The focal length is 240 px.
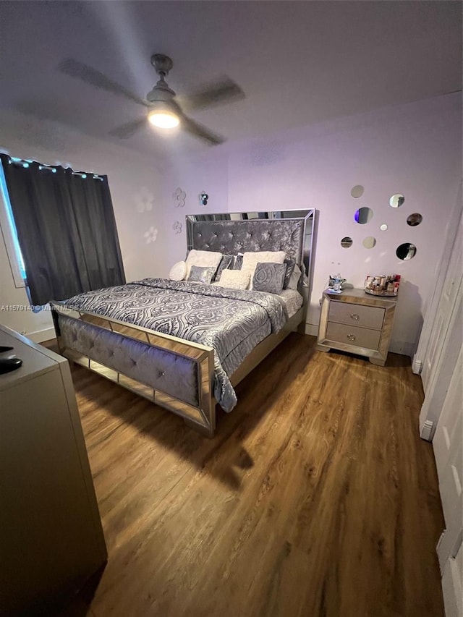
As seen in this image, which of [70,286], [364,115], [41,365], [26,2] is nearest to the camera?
[41,365]

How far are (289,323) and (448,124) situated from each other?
2243mm

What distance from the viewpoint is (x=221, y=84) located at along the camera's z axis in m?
1.87

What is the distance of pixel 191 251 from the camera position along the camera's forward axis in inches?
138

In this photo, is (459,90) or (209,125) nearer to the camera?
(459,90)

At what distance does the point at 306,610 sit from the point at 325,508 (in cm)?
39

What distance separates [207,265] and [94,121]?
190 centimetres

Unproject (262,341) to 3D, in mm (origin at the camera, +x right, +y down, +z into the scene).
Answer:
(270, 286, 2129)

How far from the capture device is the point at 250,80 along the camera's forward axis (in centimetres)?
181

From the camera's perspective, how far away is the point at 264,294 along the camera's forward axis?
96.6 inches

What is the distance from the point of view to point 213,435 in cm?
163

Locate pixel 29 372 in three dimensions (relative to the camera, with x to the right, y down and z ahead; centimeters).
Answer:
(-58, 18, 70)

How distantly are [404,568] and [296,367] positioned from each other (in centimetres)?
151

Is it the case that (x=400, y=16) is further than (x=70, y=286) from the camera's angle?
No

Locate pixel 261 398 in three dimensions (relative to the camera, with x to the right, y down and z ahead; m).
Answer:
(0.25, 0.74, 2.00)

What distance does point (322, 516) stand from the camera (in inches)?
46.6

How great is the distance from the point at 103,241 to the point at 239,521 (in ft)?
11.0

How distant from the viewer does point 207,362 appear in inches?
56.2

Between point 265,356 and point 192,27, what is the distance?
2.31 m

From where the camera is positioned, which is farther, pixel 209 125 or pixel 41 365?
pixel 209 125

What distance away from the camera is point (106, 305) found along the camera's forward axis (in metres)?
2.07

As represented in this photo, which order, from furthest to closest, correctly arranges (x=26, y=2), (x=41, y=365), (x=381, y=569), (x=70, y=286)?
(x=70, y=286) → (x=26, y=2) → (x=381, y=569) → (x=41, y=365)

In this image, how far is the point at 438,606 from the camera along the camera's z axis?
90cm
